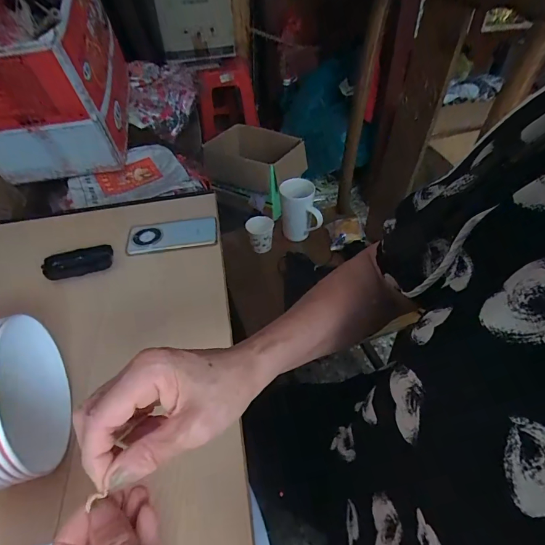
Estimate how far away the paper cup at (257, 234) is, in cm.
92.8
